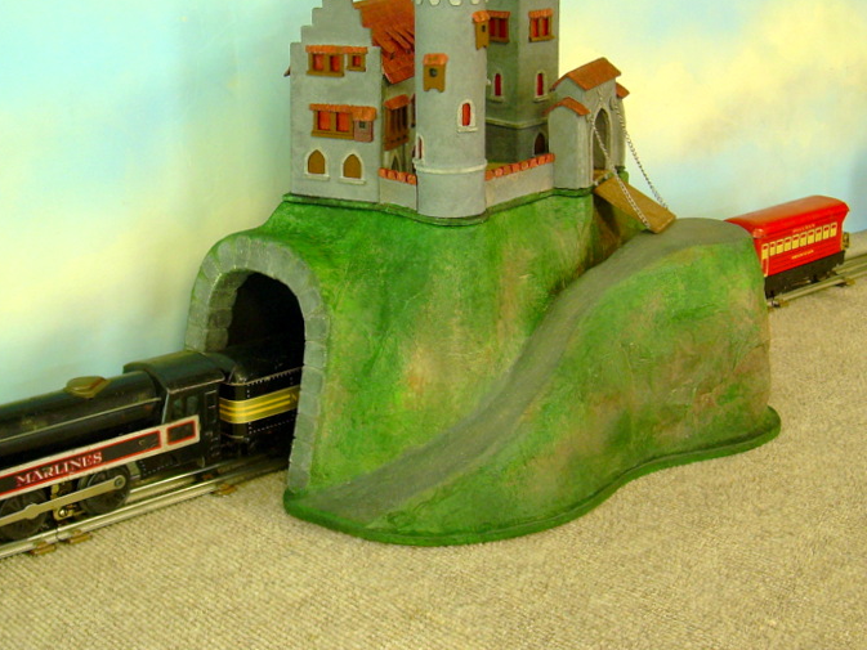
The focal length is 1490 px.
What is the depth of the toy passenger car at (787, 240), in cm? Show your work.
Opposite edges: (727, 219), (843, 262)
Real size: about 10.6 cm
Size in pixels = sqrt((843 - 727)^2 + (262 - 219)^2) = 124 px
Depth = focal length * real size / size in pixels = 1490 * 10.6 / 124 = 127.4 cm
